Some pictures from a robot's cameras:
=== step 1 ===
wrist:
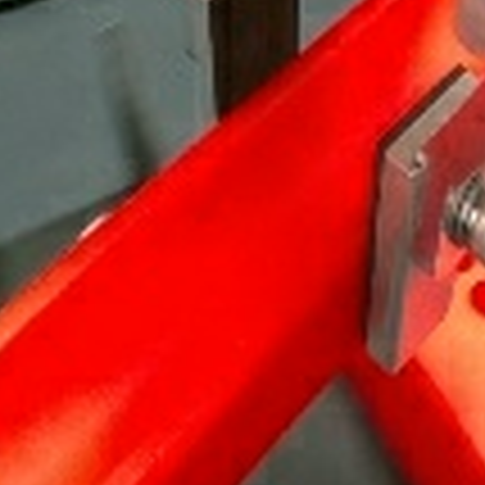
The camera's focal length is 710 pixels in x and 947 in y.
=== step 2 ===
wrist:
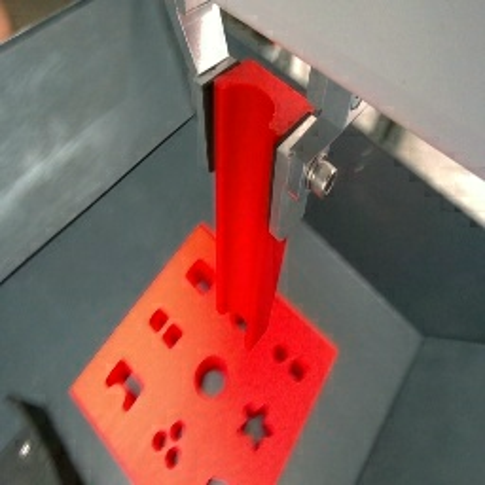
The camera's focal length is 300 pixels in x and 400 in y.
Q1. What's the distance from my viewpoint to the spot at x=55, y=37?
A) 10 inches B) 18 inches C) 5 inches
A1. B

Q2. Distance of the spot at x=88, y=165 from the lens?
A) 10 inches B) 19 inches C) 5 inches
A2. B

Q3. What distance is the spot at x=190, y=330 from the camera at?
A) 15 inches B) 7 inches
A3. A

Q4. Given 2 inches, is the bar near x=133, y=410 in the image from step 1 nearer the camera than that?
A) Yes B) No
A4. B

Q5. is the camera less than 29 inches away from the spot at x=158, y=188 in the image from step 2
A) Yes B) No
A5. A

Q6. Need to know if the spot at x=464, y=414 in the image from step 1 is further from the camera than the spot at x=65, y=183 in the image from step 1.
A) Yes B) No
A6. B

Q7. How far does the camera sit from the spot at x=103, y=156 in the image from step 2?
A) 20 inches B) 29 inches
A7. A

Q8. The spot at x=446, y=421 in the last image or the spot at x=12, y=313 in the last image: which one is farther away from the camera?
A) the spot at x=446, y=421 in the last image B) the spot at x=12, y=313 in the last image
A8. B

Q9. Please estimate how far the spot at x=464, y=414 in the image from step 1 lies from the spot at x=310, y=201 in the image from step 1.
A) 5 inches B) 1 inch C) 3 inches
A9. A

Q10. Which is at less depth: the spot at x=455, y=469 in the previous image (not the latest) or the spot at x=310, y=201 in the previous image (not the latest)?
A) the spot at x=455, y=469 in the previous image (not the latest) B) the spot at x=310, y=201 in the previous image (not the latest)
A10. B

